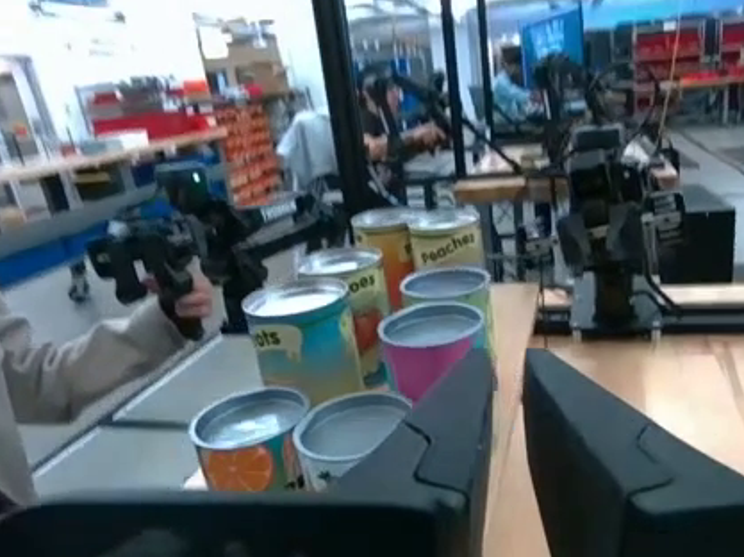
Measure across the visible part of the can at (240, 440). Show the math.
Actual span ≈ 5.2 cm
Opposite edges: (193, 440), (291, 440)
Span in pixels = 291 − 193 = 98 px
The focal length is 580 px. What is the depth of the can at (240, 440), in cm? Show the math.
Distance = focal length × actual span ÷ span in pixels = 580 × 5.2 ÷ 98 = 30.8 cm
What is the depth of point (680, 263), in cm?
231.3
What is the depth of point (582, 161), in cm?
65.5
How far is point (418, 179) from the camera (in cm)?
214.8
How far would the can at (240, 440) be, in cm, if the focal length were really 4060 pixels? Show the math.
Distance = focal length × actual span ÷ span in pixels = 4060 × 5.2 ÷ 98 = 215.4 cm
